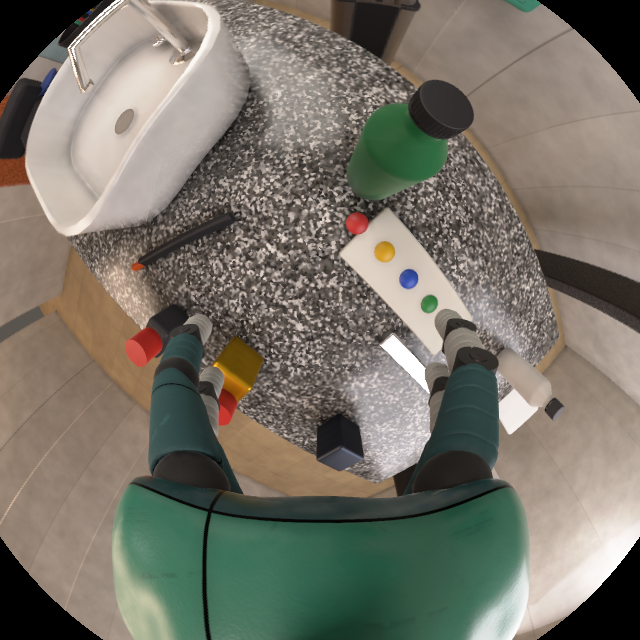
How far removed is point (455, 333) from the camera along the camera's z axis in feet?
0.307

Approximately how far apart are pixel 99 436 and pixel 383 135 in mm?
2275

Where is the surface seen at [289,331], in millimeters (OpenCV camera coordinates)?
(-44, 17, 332)

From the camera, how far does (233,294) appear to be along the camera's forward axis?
312 millimetres

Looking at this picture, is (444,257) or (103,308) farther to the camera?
(103,308)

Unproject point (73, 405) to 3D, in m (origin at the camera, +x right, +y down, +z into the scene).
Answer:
(-1.988, 0.689, 1.018)

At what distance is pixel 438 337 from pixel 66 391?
7.995ft

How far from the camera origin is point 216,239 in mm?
283

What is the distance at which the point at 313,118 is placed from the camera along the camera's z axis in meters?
0.220

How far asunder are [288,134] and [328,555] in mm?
342

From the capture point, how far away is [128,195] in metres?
0.168

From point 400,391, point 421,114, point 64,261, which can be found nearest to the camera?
point 421,114

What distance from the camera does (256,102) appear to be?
20.8cm

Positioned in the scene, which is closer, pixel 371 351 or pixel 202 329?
pixel 202 329

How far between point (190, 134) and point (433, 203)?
12.36 inches

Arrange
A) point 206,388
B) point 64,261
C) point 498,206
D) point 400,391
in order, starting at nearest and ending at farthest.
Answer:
point 206,388, point 498,206, point 400,391, point 64,261

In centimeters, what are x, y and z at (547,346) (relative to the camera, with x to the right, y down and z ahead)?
(50.9, 5.9, 34.2)

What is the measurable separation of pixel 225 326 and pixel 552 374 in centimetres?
250.2

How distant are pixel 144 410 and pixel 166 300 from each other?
206.3 cm

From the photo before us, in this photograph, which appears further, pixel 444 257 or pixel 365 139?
pixel 444 257

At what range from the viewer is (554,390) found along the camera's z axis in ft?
3.991

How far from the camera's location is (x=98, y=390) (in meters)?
1.312

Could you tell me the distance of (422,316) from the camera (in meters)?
0.312
